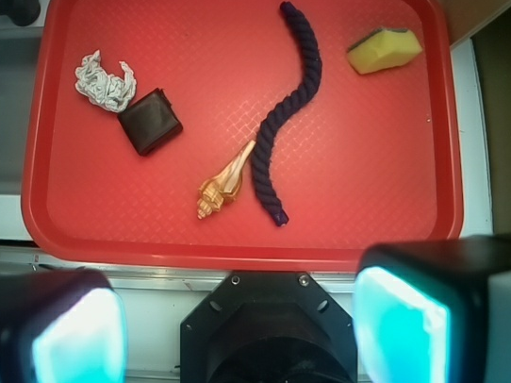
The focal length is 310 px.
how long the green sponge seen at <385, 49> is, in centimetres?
approx. 7.0 cm
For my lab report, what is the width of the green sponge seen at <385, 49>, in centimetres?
approx. 4.0 cm
